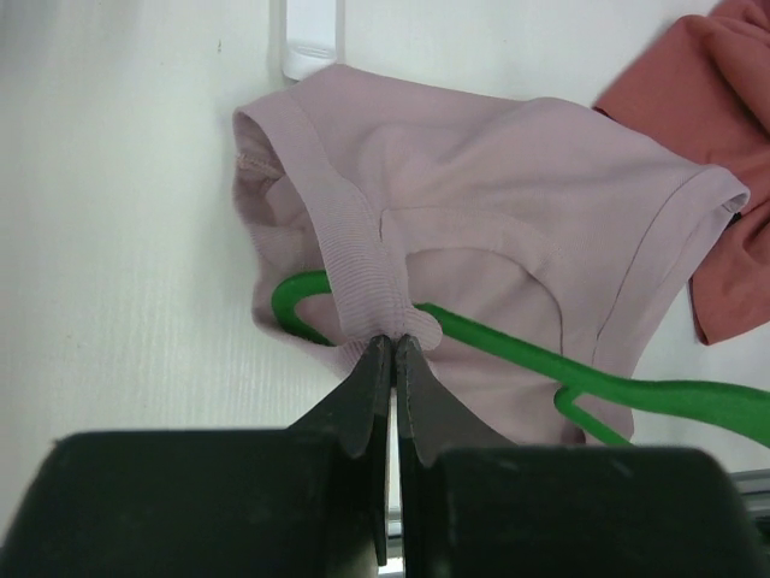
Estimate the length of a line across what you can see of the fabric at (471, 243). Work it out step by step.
Physical span ≈ 26.3 cm
Endpoints: (240, 153), (660, 317)
Apparent span = √((660 - 240)² + (317 - 153)²) = 451 px
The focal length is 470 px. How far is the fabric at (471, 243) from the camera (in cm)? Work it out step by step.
Depth = focal length × physical span / apparent span = 470 × 26.3 / 451 = 27.4 cm
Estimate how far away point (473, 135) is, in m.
0.272
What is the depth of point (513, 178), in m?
0.271
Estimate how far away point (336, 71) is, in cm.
25.8
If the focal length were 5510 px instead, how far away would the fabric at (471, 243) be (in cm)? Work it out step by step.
Depth = focal length × physical span / apparent span = 5510 × 26.3 / 451 = 321.3 cm
